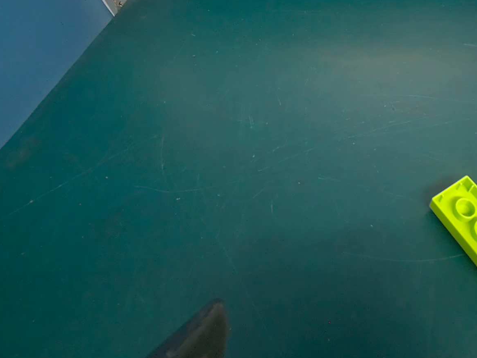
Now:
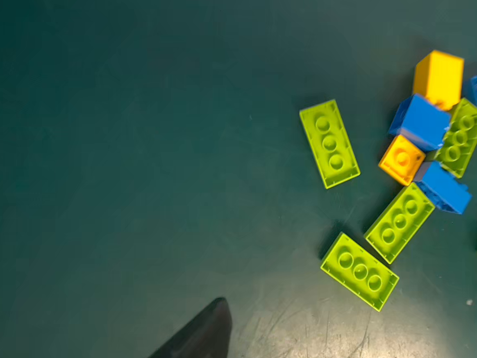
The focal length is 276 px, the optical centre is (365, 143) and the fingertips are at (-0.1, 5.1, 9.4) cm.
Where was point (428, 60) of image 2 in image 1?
out of view
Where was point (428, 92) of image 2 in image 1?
out of view
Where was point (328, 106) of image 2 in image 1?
[461, 186]
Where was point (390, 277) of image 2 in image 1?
out of view
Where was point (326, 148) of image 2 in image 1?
out of view
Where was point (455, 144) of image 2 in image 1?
out of view
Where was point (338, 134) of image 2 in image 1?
out of view
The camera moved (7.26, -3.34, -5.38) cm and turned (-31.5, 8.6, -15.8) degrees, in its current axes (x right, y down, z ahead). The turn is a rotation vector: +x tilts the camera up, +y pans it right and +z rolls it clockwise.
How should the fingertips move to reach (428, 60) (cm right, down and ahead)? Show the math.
Same point in image 1: out of view, so can't triangulate
Depth by eye ~ 24.4 cm
Right of the camera ~ 5.6 cm
Down from the camera ~ -6.9 cm
Offset = (right, down, depth) - fingertips = (5.6, -6.9, 24.4) - (-0.1, 5.1, 9.4) = (5.7, -12.0, 15.0) cm
Would closing now pinch that exact spot? no
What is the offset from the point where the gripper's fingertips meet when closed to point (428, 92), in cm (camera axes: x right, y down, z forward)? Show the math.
Same point in image 1: out of view, so can't triangulate
Depth by eye ~ 23.6 cm
Right of the camera ~ 5.4 cm
Down from the camera ~ -4.1 cm
Offset = (right, down, depth) - fingertips = (5.4, -4.1, 23.6) - (-0.1, 5.1, 9.4) = (5.5, -9.2, 14.2) cm
Would closing now pinch that exact spot? no
